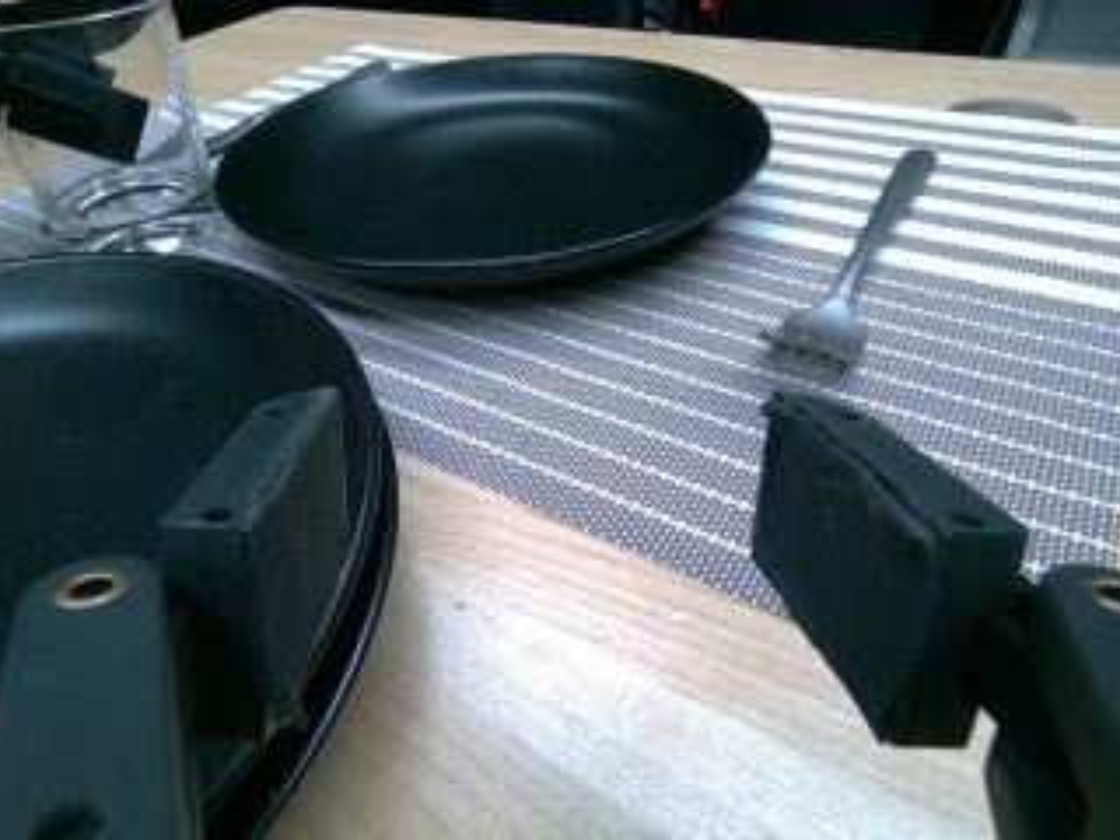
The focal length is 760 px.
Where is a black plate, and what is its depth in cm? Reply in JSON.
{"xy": [477, 173], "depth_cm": 31.3}
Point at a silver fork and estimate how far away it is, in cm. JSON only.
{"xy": [820, 330], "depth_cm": 21.8}
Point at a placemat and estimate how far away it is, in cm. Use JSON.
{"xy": [579, 390], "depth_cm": 21.3}
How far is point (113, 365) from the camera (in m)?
0.207
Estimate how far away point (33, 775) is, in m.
0.049
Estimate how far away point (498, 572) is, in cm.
16.9
